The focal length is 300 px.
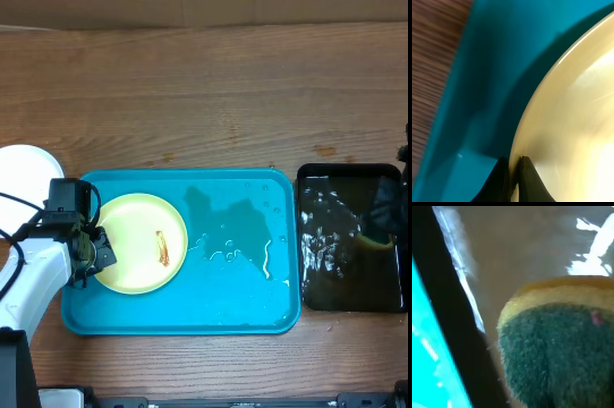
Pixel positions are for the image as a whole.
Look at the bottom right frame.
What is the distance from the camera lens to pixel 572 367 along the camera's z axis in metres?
0.081

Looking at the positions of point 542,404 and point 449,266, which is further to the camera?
point 449,266

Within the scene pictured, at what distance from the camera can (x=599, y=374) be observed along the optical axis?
0.079 meters

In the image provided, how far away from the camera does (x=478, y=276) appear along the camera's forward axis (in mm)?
243

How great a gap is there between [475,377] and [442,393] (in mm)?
61

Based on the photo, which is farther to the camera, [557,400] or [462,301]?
[462,301]

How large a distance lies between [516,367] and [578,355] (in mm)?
23

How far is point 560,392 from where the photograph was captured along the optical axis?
82 millimetres

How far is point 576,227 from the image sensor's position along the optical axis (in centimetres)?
20.8

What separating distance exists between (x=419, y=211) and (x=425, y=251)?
0.027 meters

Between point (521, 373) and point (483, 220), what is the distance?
163 mm

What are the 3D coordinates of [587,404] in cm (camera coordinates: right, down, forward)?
(1.9, 2.6, 7.7)

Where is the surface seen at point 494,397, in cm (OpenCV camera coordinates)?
(-1.4, 7.3, 25.1)

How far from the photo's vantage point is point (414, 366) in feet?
0.947

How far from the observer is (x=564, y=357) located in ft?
0.272

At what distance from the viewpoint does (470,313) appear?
249 millimetres

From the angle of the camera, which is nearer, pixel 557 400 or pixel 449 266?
pixel 557 400
